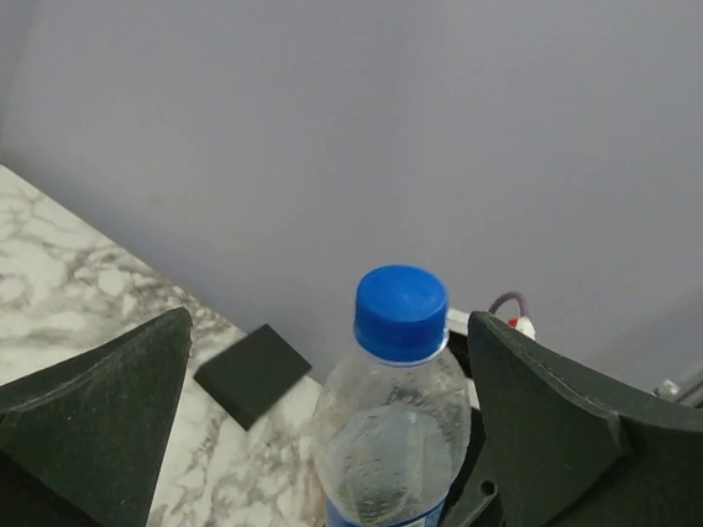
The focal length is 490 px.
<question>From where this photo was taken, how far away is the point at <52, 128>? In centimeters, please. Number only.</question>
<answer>71.7</answer>
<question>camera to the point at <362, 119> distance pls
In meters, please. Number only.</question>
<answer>0.627</answer>
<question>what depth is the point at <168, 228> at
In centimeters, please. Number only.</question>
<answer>74.4</answer>
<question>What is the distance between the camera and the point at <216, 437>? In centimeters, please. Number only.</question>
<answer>57.1</answer>
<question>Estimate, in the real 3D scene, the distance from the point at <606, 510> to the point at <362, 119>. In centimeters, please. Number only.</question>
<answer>60.1</answer>
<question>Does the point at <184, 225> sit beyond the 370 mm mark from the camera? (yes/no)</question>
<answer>yes</answer>
